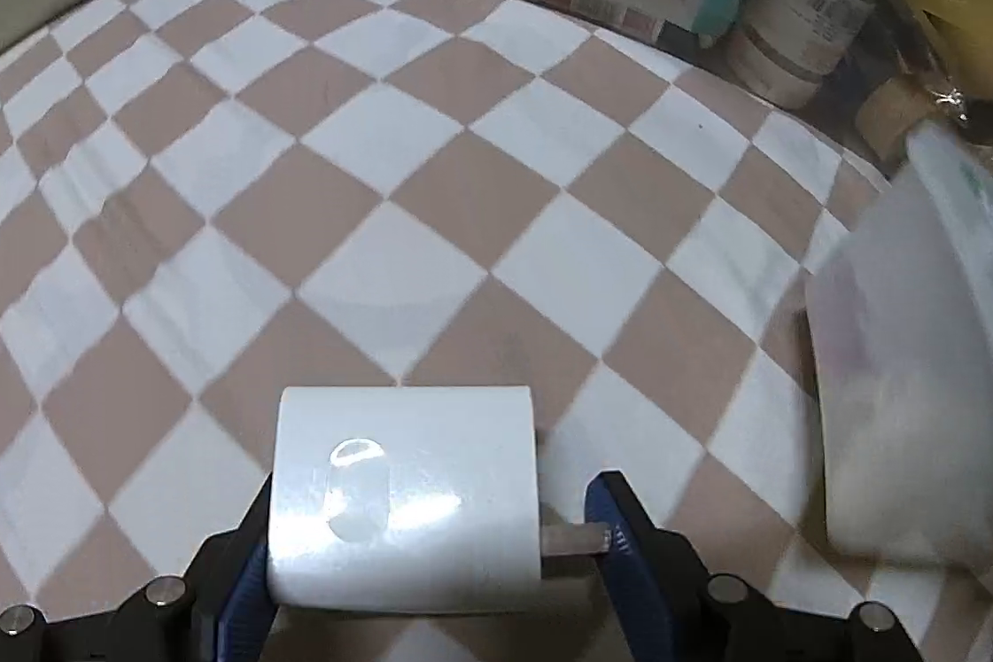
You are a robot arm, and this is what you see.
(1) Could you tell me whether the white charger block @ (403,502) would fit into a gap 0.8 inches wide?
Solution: no
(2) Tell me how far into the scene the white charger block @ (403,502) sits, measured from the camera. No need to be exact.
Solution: The white charger block @ (403,502) sits about 0.09 meters away.
